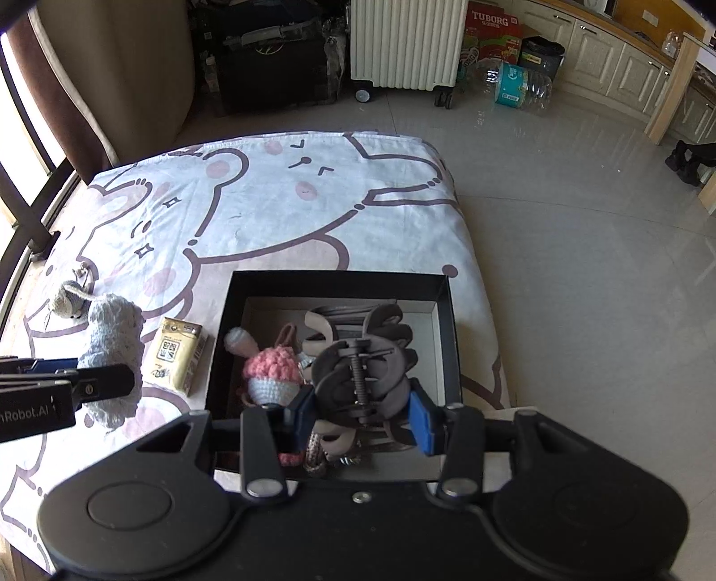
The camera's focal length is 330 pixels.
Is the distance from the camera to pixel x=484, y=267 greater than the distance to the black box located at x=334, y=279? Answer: Yes
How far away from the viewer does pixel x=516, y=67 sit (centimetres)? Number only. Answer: 90.2
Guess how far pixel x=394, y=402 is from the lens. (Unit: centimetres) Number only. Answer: 12.5
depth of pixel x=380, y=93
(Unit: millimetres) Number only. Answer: 992
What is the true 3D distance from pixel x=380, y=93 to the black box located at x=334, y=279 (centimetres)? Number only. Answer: 100.5
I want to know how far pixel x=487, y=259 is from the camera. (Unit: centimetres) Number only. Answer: 61.8
